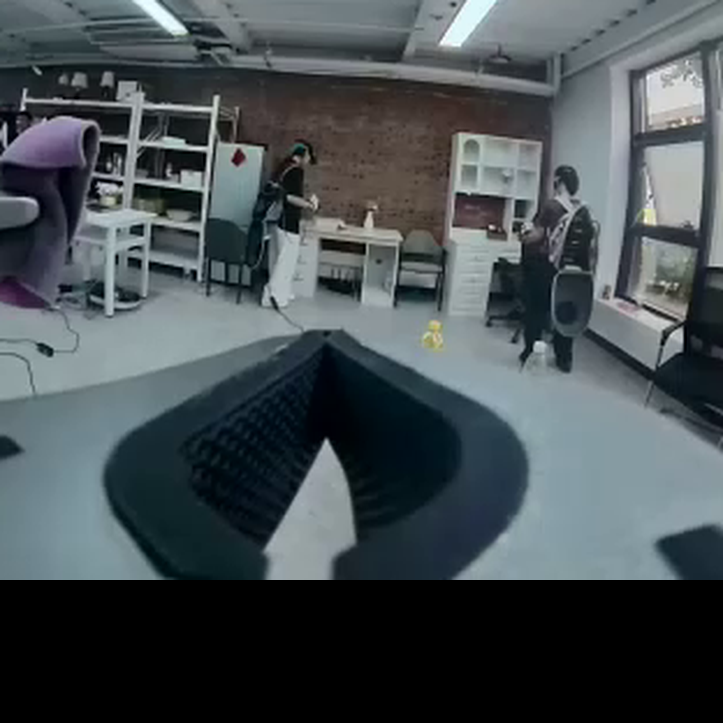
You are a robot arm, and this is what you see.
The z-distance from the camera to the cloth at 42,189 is 0.21 m.
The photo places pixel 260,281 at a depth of 3.97 m.
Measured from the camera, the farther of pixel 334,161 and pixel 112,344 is pixel 334,161.
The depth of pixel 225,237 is 3.02 m.
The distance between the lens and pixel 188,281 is 3.55 m.
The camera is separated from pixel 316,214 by 4.05 m.
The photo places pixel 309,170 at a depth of 3.89 m.
